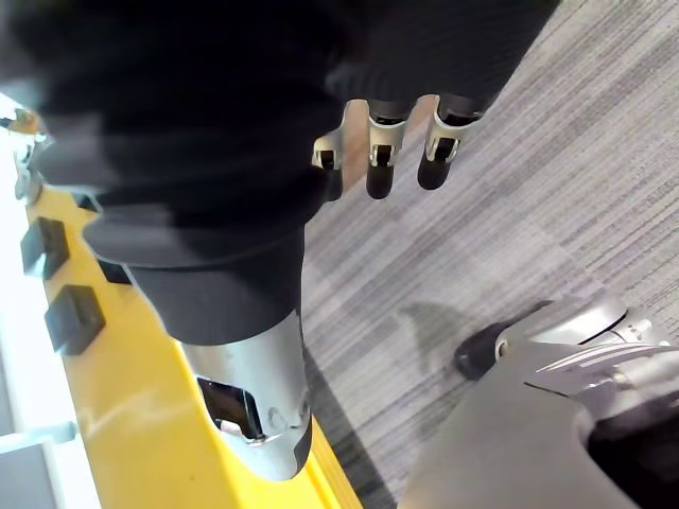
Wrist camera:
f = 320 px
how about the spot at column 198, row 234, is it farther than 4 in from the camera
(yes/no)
no

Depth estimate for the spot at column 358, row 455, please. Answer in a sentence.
The spot at column 358, row 455 appears at a camera distance of 24.1 in.

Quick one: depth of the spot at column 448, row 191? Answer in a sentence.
The camera is separated from the spot at column 448, row 191 by 24.3 in.

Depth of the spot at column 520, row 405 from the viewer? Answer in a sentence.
The depth of the spot at column 520, row 405 is 5.4 in.

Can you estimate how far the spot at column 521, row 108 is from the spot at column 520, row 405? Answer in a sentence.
Between the spot at column 520, row 405 and the spot at column 521, row 108, the distance is 24.6 in.

